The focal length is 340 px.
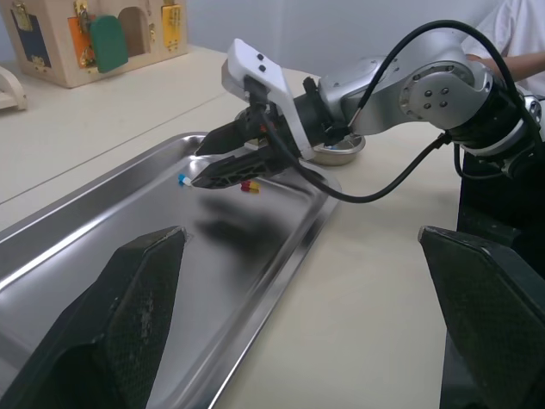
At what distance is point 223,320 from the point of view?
9.32 inches

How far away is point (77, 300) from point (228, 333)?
180 mm

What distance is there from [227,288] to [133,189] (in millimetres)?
155

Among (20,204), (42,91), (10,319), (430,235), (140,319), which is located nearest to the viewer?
(140,319)

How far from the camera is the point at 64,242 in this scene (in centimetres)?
28.0

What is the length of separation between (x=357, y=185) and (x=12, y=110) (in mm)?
470

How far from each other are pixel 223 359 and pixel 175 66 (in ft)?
2.069

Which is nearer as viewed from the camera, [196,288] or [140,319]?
[140,319]

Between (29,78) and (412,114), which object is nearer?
(412,114)

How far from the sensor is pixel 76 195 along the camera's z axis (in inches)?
11.58

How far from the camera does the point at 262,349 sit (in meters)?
0.224

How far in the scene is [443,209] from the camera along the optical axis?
37.1 cm

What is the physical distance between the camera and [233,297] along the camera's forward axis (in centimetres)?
25.4

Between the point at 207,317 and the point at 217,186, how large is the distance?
0.123 m

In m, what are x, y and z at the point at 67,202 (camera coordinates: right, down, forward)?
(-0.172, -0.001, 0.286)

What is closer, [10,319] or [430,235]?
[430,235]

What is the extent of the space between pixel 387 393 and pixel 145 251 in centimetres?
19.9

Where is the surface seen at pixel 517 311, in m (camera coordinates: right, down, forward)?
(0.046, 0.020, 0.063)

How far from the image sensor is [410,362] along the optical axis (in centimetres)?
22.7

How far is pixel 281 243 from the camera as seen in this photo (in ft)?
1.001

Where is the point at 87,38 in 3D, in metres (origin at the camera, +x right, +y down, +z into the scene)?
(-0.289, -0.260, 0.530)

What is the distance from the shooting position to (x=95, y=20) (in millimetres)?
525

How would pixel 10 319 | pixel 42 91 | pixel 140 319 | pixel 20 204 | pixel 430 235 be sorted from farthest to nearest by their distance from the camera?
pixel 42 91
pixel 20 204
pixel 10 319
pixel 430 235
pixel 140 319
